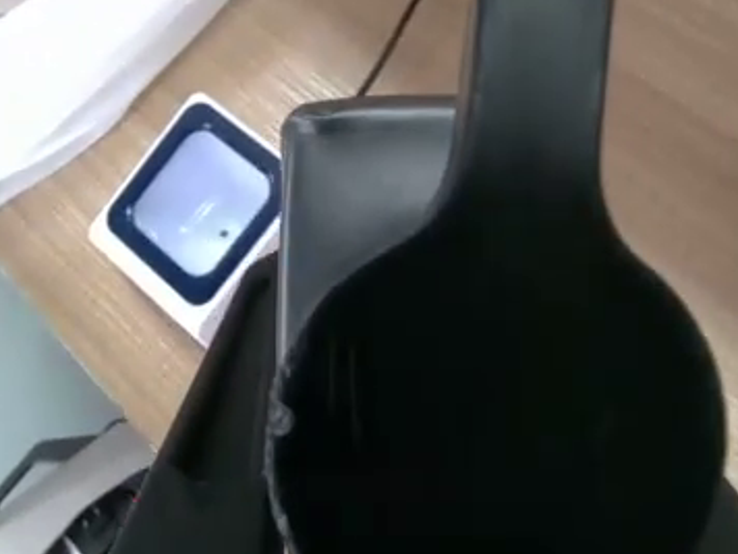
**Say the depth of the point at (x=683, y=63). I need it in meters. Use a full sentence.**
The estimated depth of the point at (x=683, y=63) from the camera is 0.426 m.

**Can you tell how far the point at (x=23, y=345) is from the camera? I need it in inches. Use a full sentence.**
The estimated depth of the point at (x=23, y=345) from the camera is 48.0 in.

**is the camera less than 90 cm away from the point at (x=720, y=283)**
yep

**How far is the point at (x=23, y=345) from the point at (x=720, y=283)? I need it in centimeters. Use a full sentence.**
The straight-line distance between the point at (x=23, y=345) and the point at (x=720, y=283) is 118.7 cm.

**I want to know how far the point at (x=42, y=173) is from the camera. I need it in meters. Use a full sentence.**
From the lens, the point at (x=42, y=173) is about 0.448 m away.

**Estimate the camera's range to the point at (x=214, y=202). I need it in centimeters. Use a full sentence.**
From the viewpoint of this photo, the point at (x=214, y=202) is 36.3 cm away.

